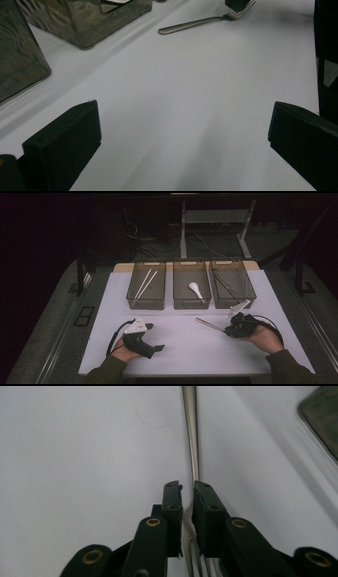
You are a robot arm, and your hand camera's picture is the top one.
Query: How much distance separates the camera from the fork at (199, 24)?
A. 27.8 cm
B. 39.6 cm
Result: A
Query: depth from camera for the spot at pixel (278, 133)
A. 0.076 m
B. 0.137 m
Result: A
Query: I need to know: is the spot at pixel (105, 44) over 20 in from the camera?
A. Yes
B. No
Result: B
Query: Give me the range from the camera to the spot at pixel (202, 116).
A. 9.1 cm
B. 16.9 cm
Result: B
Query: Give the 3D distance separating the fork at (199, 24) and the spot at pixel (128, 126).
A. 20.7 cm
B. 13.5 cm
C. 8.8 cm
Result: A
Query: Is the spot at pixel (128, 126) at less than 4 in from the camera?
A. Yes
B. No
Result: B
